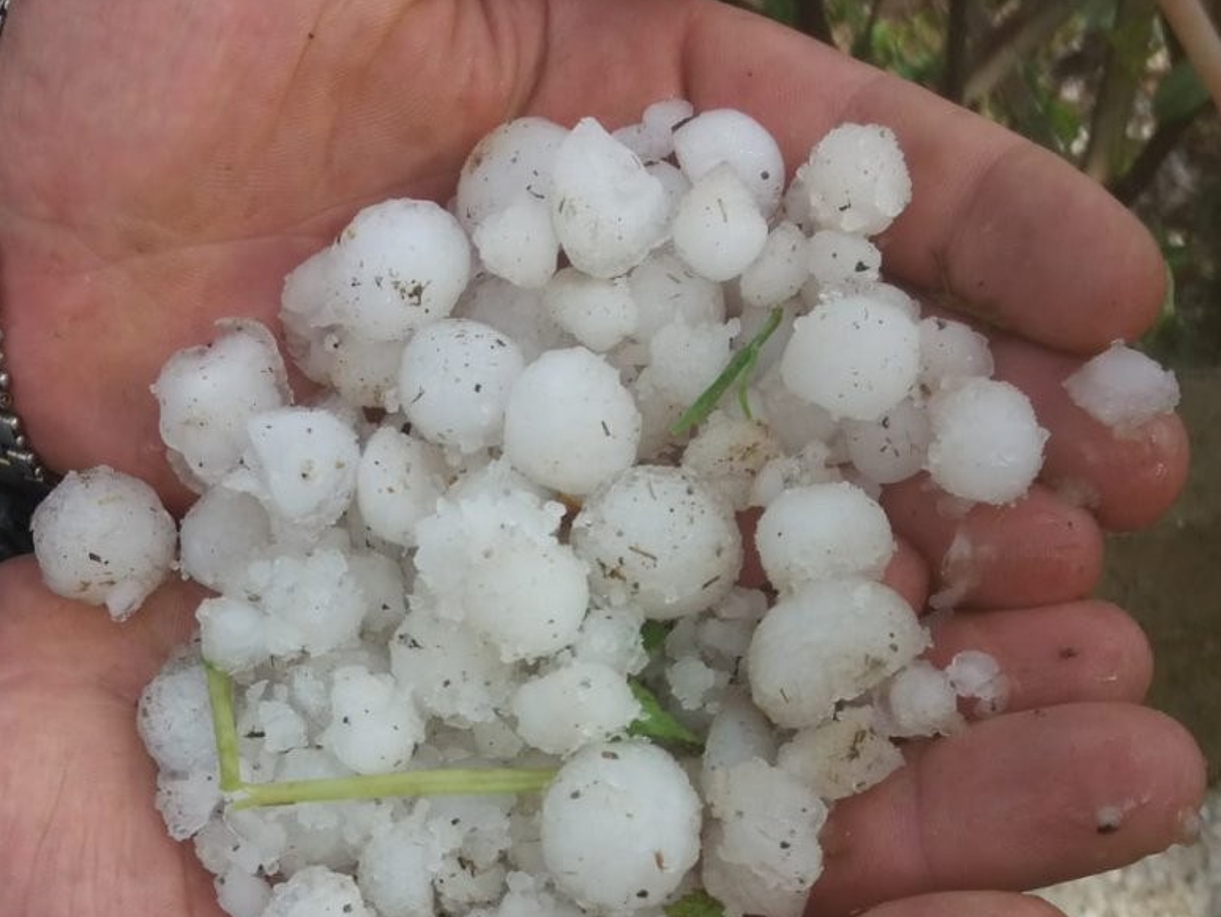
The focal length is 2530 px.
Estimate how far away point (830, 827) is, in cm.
34.8
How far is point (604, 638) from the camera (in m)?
0.353
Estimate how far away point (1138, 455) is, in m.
0.354
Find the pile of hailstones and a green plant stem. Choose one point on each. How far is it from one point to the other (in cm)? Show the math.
Pile of hailstones: pixel (549, 597), depth: about 34.2 cm
Green plant stem: pixel (396, 786), depth: about 35.0 cm
Difference across the image: about 3.3 cm
Depth difference = 35.0 - 34.2 = 0.8 cm
Straight-line distance = sqrt(difference across the image^2 + depth difference^2) = sqrt(3.3^2 + 0.8^2) = 3.4 cm
